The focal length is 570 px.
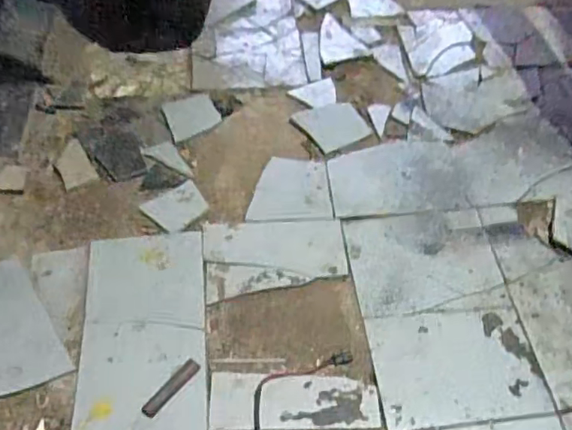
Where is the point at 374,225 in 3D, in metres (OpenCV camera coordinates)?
(0.153, 0.021, 0.986)

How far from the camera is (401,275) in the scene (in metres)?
0.92

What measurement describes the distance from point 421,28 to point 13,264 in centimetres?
97.1

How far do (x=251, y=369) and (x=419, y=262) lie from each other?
0.33m

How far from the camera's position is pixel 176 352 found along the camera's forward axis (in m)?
0.83

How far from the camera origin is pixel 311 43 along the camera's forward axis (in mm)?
1290

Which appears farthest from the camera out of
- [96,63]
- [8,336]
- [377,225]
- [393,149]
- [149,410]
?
[96,63]

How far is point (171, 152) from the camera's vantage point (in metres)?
1.09

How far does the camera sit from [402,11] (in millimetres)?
1370

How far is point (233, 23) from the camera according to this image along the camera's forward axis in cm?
132.5

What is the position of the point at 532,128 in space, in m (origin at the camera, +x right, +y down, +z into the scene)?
(0.475, -0.162, 1.116)

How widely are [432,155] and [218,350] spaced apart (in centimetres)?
54.3

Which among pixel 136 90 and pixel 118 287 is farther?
pixel 136 90

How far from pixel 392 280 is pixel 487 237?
0.19 meters

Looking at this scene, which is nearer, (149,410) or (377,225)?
(149,410)

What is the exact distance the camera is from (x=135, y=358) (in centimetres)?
82.4

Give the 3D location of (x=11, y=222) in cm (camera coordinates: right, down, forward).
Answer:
(-46.7, 1.7, 99.7)

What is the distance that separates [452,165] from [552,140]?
20.1cm

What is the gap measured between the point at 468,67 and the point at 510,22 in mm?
199

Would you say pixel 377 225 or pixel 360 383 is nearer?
pixel 360 383

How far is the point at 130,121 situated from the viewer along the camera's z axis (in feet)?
3.73

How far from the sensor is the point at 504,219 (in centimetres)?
98.9

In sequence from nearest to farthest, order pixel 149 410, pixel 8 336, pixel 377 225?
pixel 149 410
pixel 8 336
pixel 377 225
